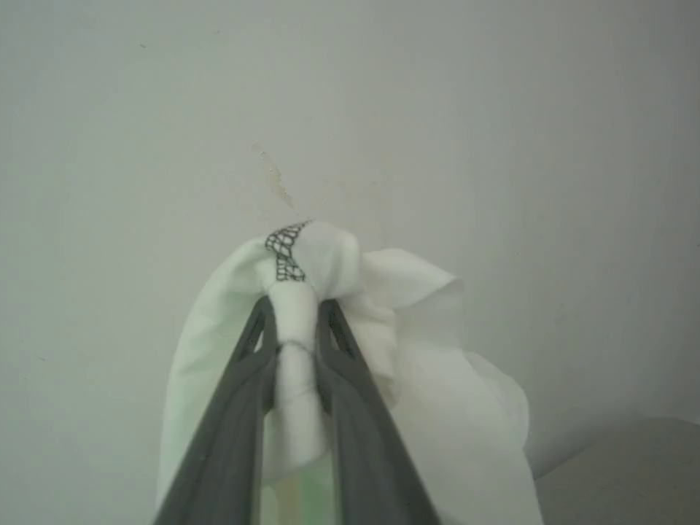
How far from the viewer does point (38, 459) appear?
418mm

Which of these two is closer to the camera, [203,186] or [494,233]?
[203,186]

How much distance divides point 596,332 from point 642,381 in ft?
0.570

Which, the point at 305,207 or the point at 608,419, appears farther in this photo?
the point at 608,419

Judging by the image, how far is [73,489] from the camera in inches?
17.36

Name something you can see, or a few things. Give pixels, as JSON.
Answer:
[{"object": "garment", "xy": [427, 380]}]

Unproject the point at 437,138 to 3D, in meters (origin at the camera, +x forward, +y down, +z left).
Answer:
(0.478, -0.160, -0.111)

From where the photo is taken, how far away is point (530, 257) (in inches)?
22.08

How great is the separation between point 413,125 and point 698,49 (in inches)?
19.84

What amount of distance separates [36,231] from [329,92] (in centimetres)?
37.0

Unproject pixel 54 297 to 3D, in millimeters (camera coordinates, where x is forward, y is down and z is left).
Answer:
(379, 42, 342)

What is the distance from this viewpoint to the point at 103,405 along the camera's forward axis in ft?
1.401

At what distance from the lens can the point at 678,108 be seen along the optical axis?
0.586 meters

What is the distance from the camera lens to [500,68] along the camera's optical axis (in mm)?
484

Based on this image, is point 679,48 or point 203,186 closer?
point 203,186

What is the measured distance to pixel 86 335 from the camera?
0.401m

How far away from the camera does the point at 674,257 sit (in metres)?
0.648

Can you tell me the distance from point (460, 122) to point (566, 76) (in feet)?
0.569
